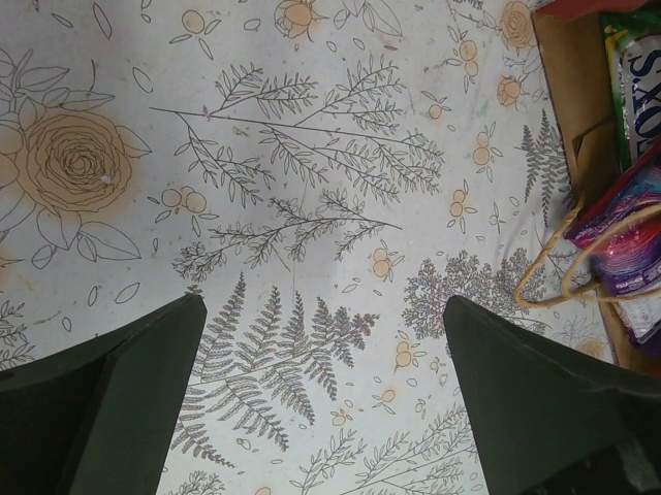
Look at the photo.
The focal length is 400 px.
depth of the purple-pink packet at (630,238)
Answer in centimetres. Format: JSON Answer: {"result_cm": 26.3}
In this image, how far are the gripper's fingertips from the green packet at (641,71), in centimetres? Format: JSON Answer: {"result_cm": 28.3}
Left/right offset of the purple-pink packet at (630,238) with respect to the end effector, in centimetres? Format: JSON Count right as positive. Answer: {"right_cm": 20.1}
